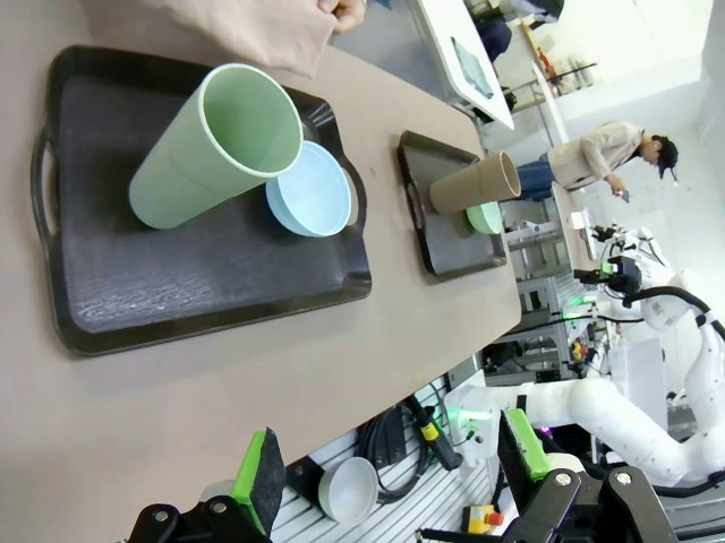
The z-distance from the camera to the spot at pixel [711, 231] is 143 inches.
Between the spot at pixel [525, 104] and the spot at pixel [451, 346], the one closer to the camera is the spot at pixel [451, 346].
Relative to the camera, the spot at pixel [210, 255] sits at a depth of 15 inches.
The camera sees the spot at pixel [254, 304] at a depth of 16 inches.
